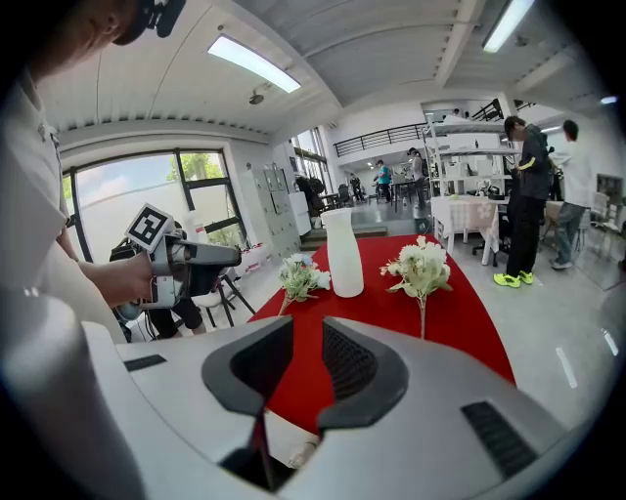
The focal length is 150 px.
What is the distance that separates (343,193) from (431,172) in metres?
3.554

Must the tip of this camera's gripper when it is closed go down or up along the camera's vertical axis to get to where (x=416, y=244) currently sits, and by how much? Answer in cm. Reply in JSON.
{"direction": "up", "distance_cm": 5.9}

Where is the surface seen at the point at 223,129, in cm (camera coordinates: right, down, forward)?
(-162.9, -218.8, 210.1)

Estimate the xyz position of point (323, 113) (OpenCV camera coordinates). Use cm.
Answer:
(25.9, -270.0, 241.4)

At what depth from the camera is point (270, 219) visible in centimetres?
270.4

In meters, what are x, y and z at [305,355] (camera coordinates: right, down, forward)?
(-0.010, 0.224, 0.260)

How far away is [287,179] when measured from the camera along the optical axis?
318.1 centimetres

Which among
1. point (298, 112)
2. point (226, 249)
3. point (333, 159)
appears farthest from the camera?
point (333, 159)

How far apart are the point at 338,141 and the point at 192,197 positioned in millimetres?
5889

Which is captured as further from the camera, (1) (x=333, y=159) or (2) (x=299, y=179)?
(1) (x=333, y=159)

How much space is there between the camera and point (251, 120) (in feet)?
7.539

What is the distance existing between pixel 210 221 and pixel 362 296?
9.804ft

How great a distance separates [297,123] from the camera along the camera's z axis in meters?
2.739

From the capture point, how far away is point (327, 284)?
440 mm

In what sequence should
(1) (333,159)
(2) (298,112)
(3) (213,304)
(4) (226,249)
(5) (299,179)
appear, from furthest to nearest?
(1) (333,159), (5) (299,179), (2) (298,112), (3) (213,304), (4) (226,249)

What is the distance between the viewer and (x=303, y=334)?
0.315 metres

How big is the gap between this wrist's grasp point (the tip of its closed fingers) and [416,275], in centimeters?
30.4

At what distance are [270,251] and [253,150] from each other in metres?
2.316

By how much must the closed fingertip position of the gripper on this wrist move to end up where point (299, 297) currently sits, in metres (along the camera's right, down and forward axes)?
(-0.025, 0.099, 0.315)

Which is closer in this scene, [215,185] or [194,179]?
[194,179]

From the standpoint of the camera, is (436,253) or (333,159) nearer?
(436,253)

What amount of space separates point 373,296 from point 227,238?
3.070 metres

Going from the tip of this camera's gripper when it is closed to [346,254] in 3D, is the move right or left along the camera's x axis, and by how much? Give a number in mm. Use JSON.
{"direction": "right", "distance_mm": 98}

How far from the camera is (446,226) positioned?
4.207ft

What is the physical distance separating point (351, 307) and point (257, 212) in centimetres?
262.7

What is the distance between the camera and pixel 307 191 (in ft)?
12.209

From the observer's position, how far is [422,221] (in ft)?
7.881
